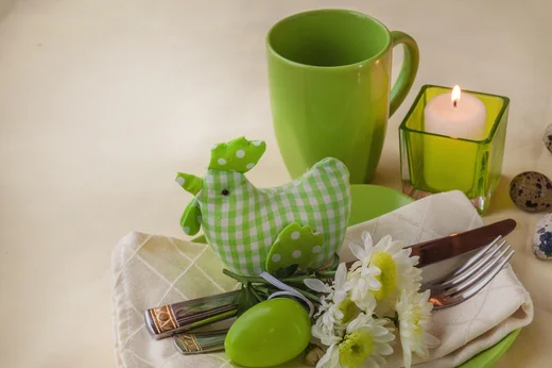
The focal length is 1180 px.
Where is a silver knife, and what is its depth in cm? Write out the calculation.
Location: (228, 308)
Endpoints: (149, 324), (515, 226)
Size in pixels = sqrt((515 - 149)^2 + (324 - 226)^2) = 379 px
Real size: about 21.9 cm
Depth = focal length * real size / size in pixels = 1180 * 21.9 / 379 = 68.2 cm
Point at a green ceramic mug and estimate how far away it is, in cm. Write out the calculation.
Location: (334, 88)
Endpoints: (341, 10), (351, 182)
Size in pixels = sqrt((351 - 341)^2 + (182 - 10)^2) = 172 px
Real size: about 11.6 cm
Depth = focal length * real size / size in pixels = 1180 * 11.6 / 172 = 79.6 cm
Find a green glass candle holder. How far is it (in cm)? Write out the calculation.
Location: (452, 152)
Endpoints: (400, 159), (503, 146)
Size in pixels = sqrt((503 - 400)^2 + (159 - 146)^2) = 104 px
Real size: about 7.0 cm
Depth = focal length * real size / size in pixels = 1180 * 7.0 / 104 = 79.4 cm
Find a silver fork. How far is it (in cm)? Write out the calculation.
Location: (440, 294)
Endpoints: (178, 348), (510, 258)
Size in pixels = sqrt((510 - 178)^2 + (348 - 258)^2) = 344 px
Real size: about 20.4 cm
Depth = focal length * real size / size in pixels = 1180 * 20.4 / 344 = 70.0 cm
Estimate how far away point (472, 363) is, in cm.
66.5
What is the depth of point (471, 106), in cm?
79.9
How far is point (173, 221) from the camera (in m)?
0.81
